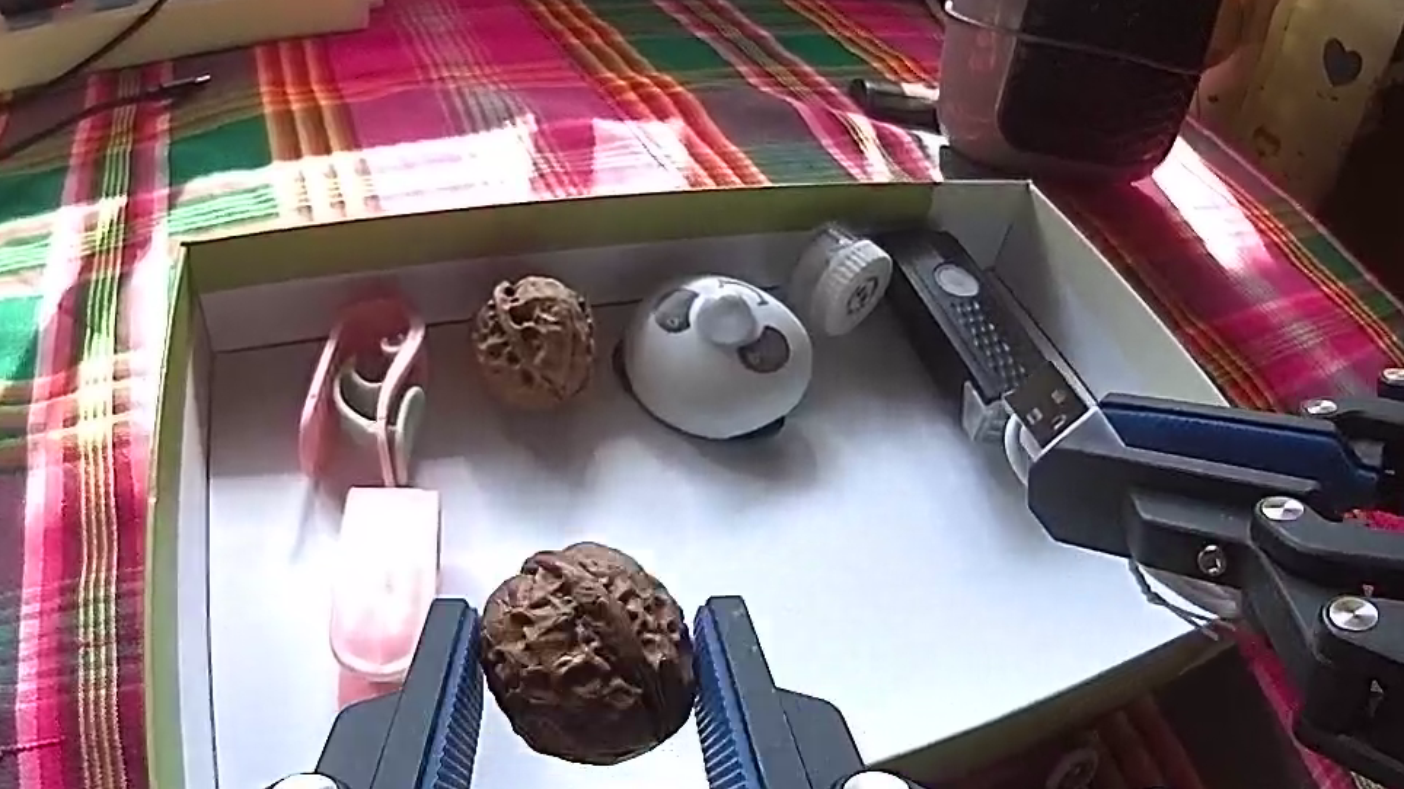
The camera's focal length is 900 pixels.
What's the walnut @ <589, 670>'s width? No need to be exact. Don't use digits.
Twenty-six millimetres.
